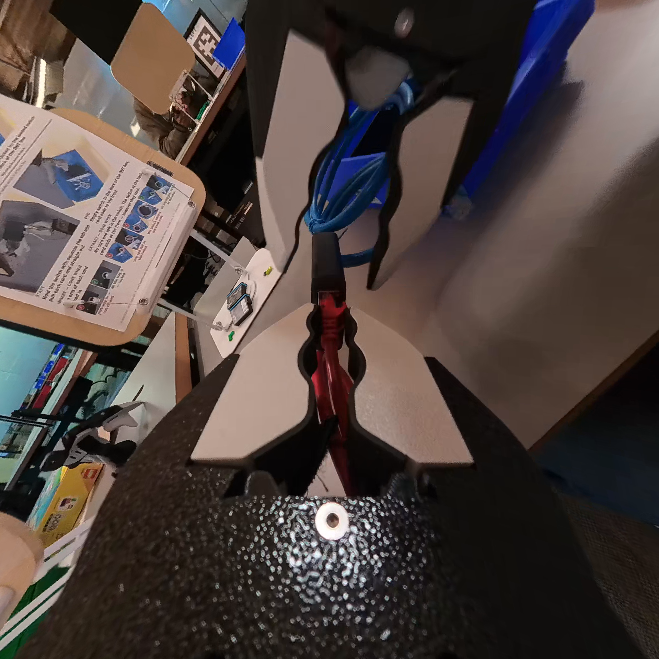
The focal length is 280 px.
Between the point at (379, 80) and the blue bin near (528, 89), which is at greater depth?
blue bin near (528, 89)
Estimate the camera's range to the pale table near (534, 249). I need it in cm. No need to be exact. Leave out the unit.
23
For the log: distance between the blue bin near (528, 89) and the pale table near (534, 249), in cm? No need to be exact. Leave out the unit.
14
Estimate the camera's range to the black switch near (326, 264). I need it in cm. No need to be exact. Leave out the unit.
14
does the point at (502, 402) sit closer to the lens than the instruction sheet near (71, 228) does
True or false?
true
